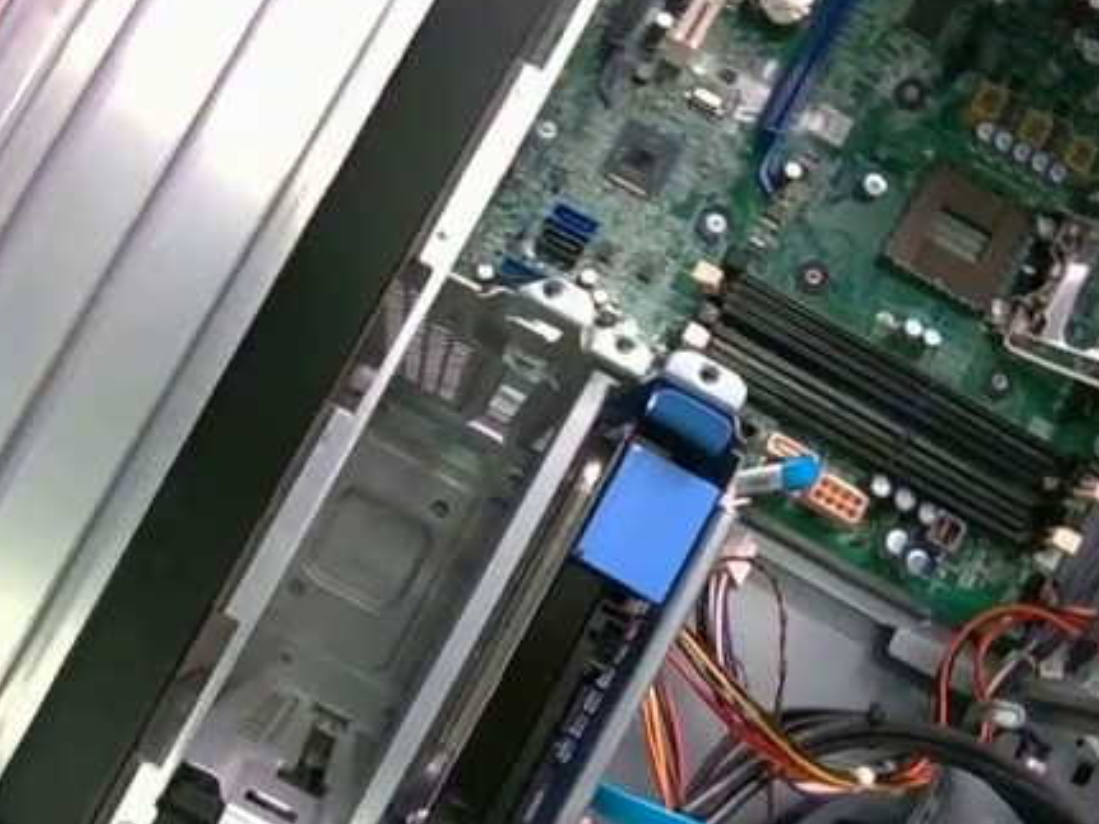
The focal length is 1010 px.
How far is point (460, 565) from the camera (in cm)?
35.4
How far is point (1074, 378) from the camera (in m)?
0.35
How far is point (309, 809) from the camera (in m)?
0.22
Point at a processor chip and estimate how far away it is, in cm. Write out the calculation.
Pixel: (962, 235)
Endpoints: (909, 209), (1014, 267)
Span in the image = √((1014 − 909)² + (267 − 209)²) = 120 px
Actual span ≈ 4.2 cm
Distance from the camera = focal length × actual span / span in the image = 1010 × 4.2 / 120 = 35.4 cm
